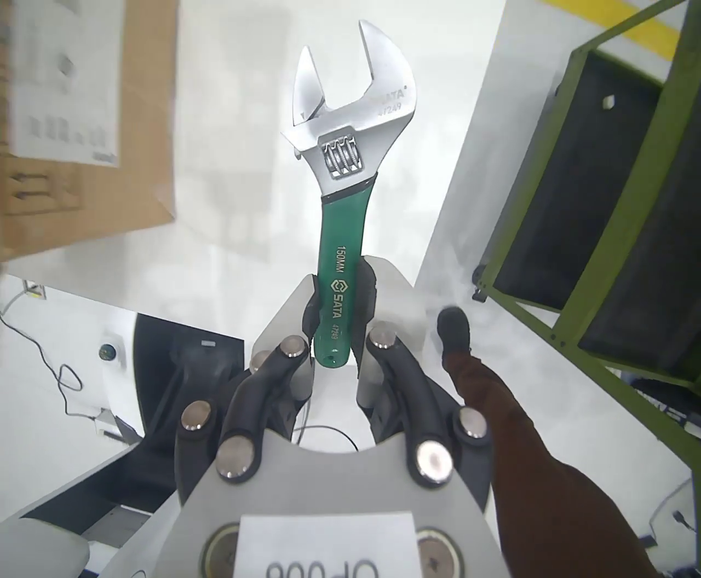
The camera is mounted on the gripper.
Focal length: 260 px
From where the camera is, is the point at x=159, y=446 the more distant one compared to the steel-headed adjustable wrench at x=350, y=159? Return a boolean.
Answer:
true
From where this photo was taken, how far away is the point at x=266, y=364? (in centimeters) Roughly is fine. Say it as you would aloud.
Answer:
eight centimetres
Is the point at x=448, y=288 further away from the camera than the point at x=91, y=472? Return a boolean.
Answer:
true
Please compare the point at x=516, y=307 and the point at x=323, y=30 and say which is nearer to the camera.
Answer:
the point at x=323, y=30
